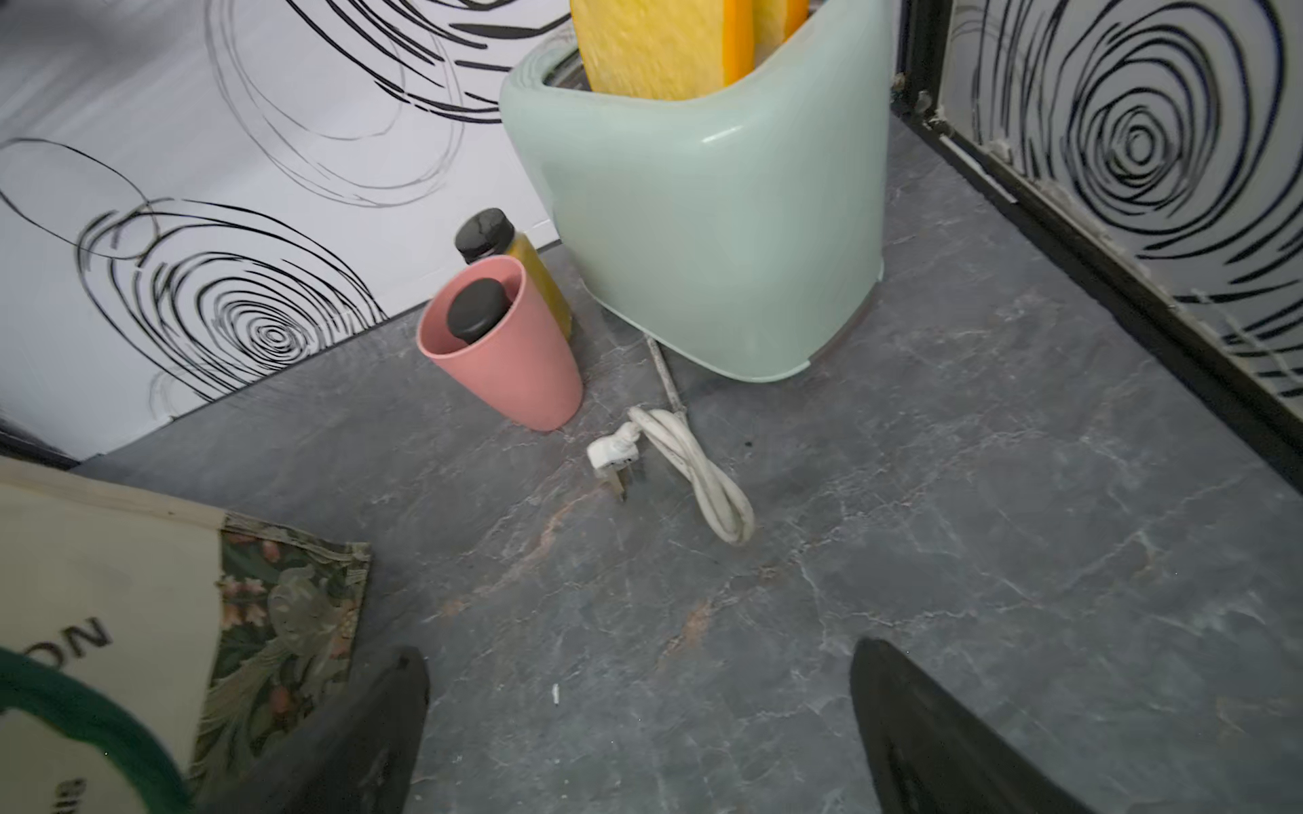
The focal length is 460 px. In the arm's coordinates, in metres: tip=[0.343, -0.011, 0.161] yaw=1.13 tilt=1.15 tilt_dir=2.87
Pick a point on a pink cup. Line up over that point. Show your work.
Pink cup: pixel (504, 353)
Going straight down, the gripper lands at: (756, 728)
Gap right in the image ≈ -0.105 m
Gap up in the image ≈ 0.167 m
Image right, in the arm's axes = (cos(yaw), sin(yaw)) = (cos(1.13), sin(1.13)) = (0.427, 0.904)
Image up, in the arm's axes = (-sin(yaw), cos(yaw)) = (-0.904, 0.427)
Move = gap right × image right + gap up × image up = -0.105 × (0.427, 0.904) + 0.167 × (-0.904, 0.427) = (-0.196, -0.024) m
New position = tip + move = (0.343, -0.011) + (-0.196, -0.024) = (0.147, -0.035) m
Length of the move = √((-0.196)² + (-0.024)²) = 0.197 m
Already lined up (within 0.02 m)? 0.197 ≥ 0.02, so no
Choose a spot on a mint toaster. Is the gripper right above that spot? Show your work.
Mint toaster: pixel (718, 232)
Going straight down, the gripper lands at: (756, 728)
Gap right in the image ≈ 0.028 m (measured in the arm's xy plane; from this camera angle, the point appears left of the landing spot)
Gap up in the image ≈ 0.168 m
Image right, in the arm's axes = (cos(yaw), sin(yaw)) = (cos(1.13), sin(1.13)) = (0.427, 0.904)
Image up, in the arm's axes = (-sin(yaw), cos(yaw)) = (-0.904, 0.427)
Move = gap right × image right + gap up × image up = 0.028 × (0.427, 0.904) + 0.168 × (-0.904, 0.427) = (-0.140, 0.097) m
New position = tip + move = (0.343, -0.011) + (-0.140, 0.097) = (0.203, 0.086) m
Length of the move = √((-0.140)² + 0.097²) = 0.170 m
Lined up (within 0.02 m)? 0.170 ≥ 0.02, so no
